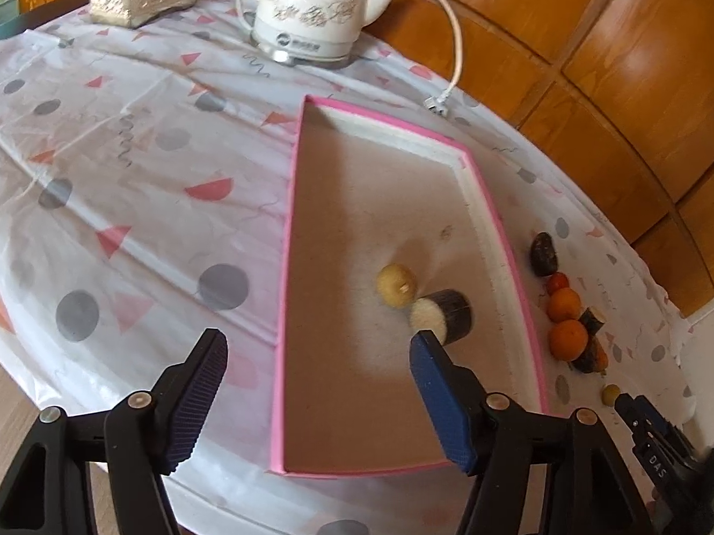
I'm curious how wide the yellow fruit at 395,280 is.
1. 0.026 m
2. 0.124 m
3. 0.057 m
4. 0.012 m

1

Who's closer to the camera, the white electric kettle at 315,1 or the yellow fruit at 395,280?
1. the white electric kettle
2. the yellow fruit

2

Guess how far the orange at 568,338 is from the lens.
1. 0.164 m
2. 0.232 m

2

